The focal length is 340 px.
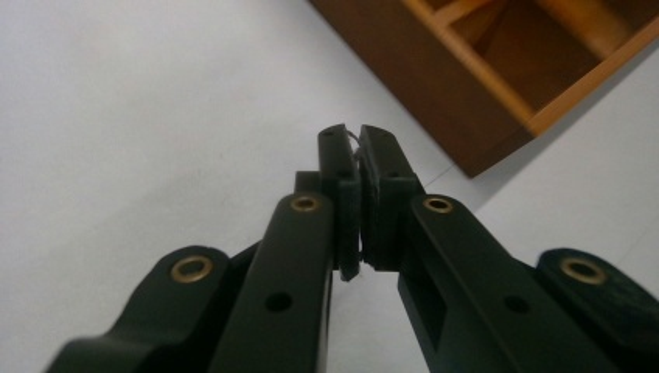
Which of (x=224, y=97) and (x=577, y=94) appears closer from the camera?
(x=577, y=94)

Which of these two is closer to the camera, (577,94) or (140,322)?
(140,322)

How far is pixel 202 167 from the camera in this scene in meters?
0.157

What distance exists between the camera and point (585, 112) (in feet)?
0.682

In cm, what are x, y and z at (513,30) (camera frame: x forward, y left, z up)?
(17.9, -9.8, 8.4)

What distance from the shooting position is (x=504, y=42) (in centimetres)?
18.7

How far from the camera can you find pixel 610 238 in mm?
178

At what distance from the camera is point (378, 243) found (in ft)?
0.296

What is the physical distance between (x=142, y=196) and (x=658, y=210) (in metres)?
0.272

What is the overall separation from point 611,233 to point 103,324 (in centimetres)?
24.5

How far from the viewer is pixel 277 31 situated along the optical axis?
19.4 cm

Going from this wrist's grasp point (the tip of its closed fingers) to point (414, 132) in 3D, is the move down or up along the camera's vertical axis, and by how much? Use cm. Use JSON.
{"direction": "up", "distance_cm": 2.5}

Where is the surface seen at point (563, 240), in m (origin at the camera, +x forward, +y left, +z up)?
(0.174, -0.121, -0.028)

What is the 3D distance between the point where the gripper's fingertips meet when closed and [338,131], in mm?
19

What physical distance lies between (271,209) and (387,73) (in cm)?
9.7

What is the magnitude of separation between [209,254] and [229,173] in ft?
0.314

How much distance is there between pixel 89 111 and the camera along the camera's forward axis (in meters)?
0.158

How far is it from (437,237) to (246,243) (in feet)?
0.326

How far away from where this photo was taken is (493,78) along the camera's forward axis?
13.7cm

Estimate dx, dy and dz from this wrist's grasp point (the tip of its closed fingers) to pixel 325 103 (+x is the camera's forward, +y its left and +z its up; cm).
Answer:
(7.3, 0.7, 4.0)

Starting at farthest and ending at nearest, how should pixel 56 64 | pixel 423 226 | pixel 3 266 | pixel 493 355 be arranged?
pixel 56 64
pixel 3 266
pixel 423 226
pixel 493 355

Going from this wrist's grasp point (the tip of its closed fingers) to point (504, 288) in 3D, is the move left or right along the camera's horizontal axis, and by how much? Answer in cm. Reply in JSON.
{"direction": "right", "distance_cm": 2.4}

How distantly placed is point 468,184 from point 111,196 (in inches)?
6.74

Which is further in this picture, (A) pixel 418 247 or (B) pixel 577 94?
(B) pixel 577 94

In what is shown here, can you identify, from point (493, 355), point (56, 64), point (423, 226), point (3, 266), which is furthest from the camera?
point (56, 64)

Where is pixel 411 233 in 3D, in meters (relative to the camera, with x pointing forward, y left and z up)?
(0.080, -0.019, -0.011)

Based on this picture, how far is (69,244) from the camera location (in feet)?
0.447
